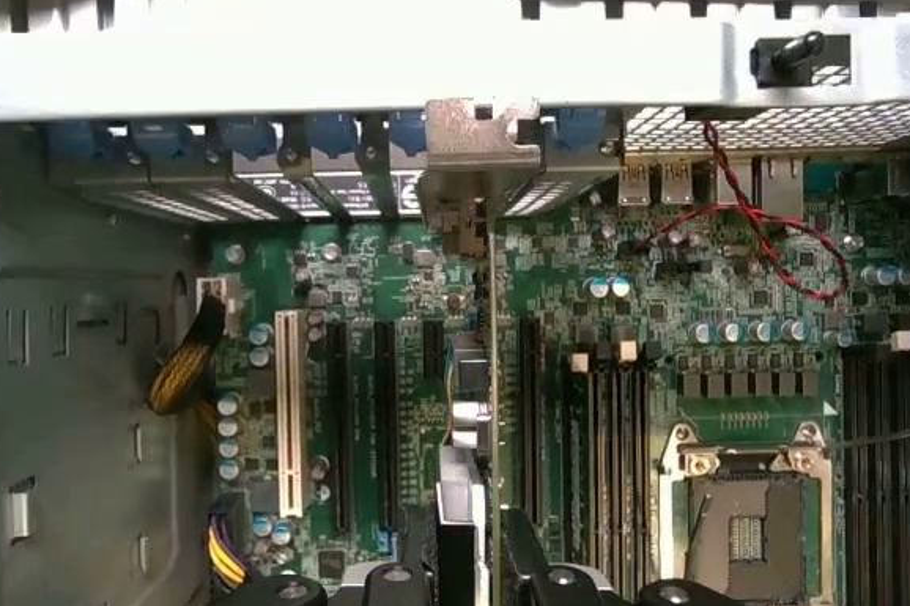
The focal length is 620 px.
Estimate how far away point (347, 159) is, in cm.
16.3
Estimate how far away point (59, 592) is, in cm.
16.2
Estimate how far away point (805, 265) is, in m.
0.270
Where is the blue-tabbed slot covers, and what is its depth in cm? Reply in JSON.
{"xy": [332, 137], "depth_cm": 14.9}
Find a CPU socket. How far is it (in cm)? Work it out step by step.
Pixel: (748, 523)
Opposite edges: (660, 515), (832, 515)
Apparent size = 832 - 660 = 172 px
Physical size ≈ 7.6 cm
Depth = focal length · physical size / apparent size = 620 · 7.6 / 172 = 27.4 cm
